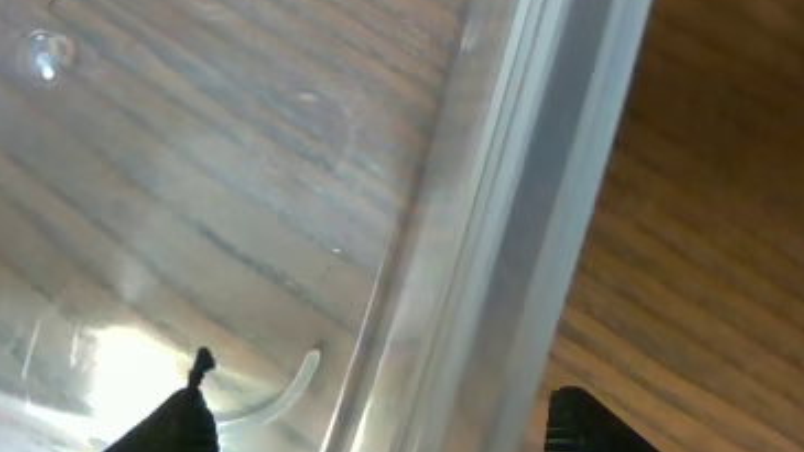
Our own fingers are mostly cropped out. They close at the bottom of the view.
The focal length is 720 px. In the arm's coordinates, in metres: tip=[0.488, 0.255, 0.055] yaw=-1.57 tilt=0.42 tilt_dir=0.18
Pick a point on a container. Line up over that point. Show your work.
Container: at (155, 58)
Going straight down, the gripper lands at: (400, 340)
Offset right in the picture ≈ -0.055 m
Offset up in the picture ≈ 0.061 m
Picture right, in the arm's axes = (cos(yaw), sin(yaw)) = (cos(-1.57), sin(-1.57)) = (0.001, -1.000)
Picture up, in the arm's axes = (-sin(yaw), cos(yaw)) = (1.000, 0.001)
Move = offset right * picture right + offset up * picture up = -0.055 * (0.001, -1.000) + 0.061 * (1.000, 0.001) = (0.061, 0.055) m
Target = tip + move = (0.488, 0.255) + (0.061, 0.055) = (0.549, 0.310) m
Length of the move = sqrt(0.061^2 + 0.055^2) = 0.082 m
Lined up already (within 0.02 m)? 0.082 >= 0.02, so no
